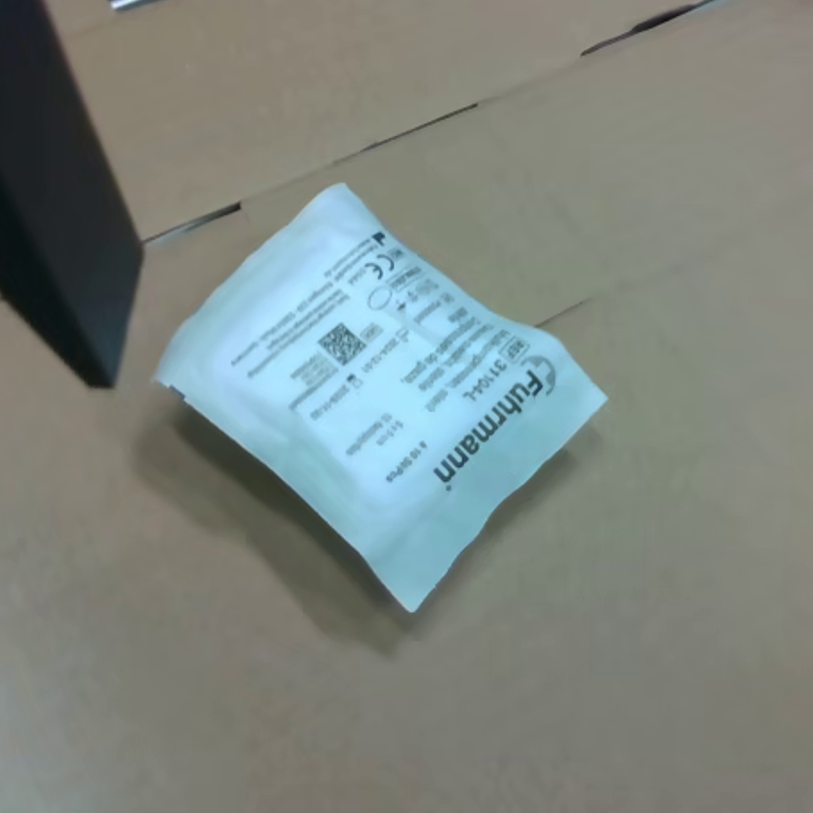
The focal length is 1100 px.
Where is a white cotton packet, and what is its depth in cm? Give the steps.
Pixel: (405, 405)
Opposite edges: (247, 258), (505, 495)
Span in the image = √((505 − 247)² + (495 − 258)²) = 350 px
Real span ≈ 8.1 cm
Distance = focal length × real span / span in the image = 1100 × 8.1 / 350 = 25.5 cm
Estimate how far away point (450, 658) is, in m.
0.247
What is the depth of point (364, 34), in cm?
34.1
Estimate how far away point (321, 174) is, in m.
0.310
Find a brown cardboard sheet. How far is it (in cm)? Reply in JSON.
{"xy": [763, 599], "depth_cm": 26.8}
